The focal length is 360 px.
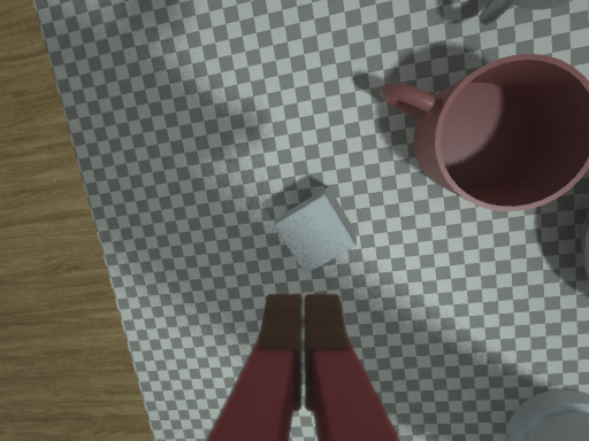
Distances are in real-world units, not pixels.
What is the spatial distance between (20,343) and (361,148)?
76.45 inches

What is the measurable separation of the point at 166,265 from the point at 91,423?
176.6 cm

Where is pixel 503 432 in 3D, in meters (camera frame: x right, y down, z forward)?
(0.190, 0.193, 0.331)

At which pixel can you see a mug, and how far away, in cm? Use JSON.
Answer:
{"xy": [503, 131], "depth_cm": 27.5}

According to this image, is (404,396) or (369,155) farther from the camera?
(404,396)

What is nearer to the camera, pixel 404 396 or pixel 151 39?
pixel 151 39

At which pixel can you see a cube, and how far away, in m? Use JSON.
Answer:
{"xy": [316, 231], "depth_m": 0.272}

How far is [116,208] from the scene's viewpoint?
0.35 m

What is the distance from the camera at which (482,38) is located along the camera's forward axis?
0.27 m

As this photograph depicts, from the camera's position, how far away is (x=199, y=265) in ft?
1.13

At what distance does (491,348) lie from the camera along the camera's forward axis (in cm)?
31.6

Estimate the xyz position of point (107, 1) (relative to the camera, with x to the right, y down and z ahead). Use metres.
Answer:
(-0.157, -0.184, 0.306)

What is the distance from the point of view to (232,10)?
0.29 meters

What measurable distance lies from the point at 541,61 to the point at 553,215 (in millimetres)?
141

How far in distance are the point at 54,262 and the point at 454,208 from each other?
1.66 metres

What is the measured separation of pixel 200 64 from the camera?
30.5cm

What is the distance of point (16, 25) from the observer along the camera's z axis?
1313mm

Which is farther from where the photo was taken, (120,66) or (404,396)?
(404,396)

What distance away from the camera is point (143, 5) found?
0.30m
